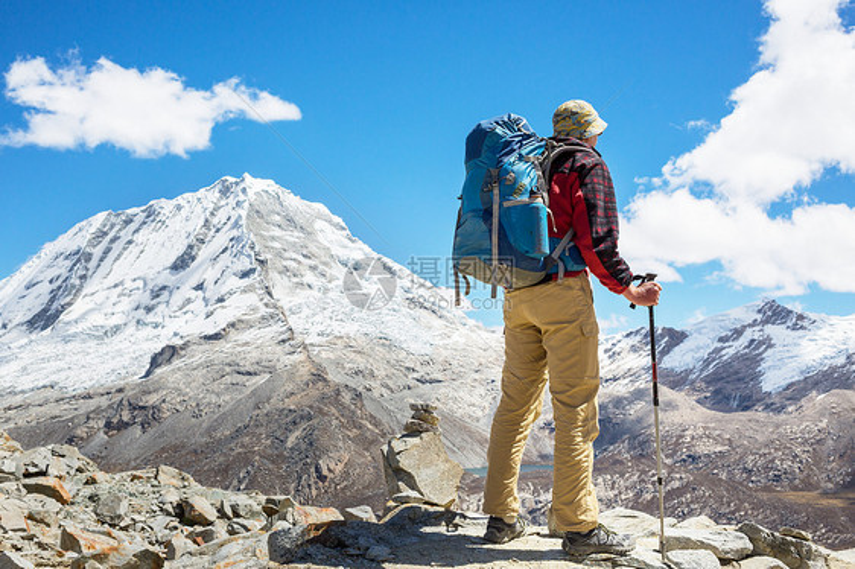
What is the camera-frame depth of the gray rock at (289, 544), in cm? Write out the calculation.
Edge pixels: (266, 543), (304, 543)
Physical size across the line of sight ≈ 24.0 cm
Size in the image = 304 − 266 = 38 px
Focal length ≈ 590 px
Distance from the camera = focal length × physical size ÷ size in the image = 590 × 24.0 ÷ 38 = 372.6 cm
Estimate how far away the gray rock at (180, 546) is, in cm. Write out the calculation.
Edge pixels: (167, 559), (188, 538)
Physical size across the line of sight ≈ 25.5 cm
Size in the image = √((188 − 167)² + (559 − 538)²) = 30 px
Distance from the camera = focal length × physical size ÷ size in the image = 590 × 25.5 ÷ 30 = 501.5 cm
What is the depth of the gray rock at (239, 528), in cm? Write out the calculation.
Edge pixels: (226, 527), (252, 525)
Physical size across the line of sight ≈ 29.7 cm
Size in the image = √((252 − 226)² + (527 − 525)²) = 26 px
Distance from the camera = focal length × physical size ÷ size in the image = 590 × 29.7 ÷ 26 = 674.0 cm
